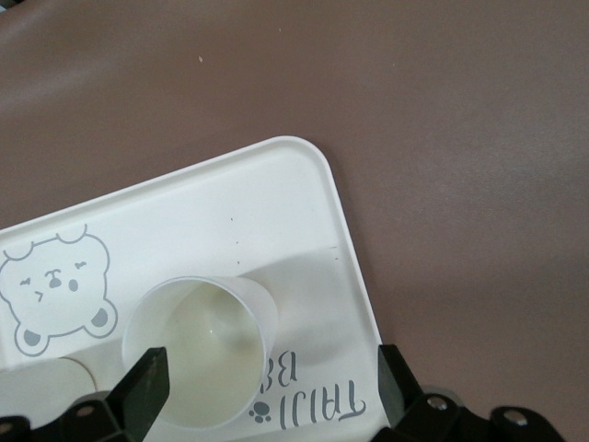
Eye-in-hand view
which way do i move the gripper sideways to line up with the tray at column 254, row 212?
left

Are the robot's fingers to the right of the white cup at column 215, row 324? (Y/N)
Y

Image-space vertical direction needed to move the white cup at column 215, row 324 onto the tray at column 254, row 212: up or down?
up

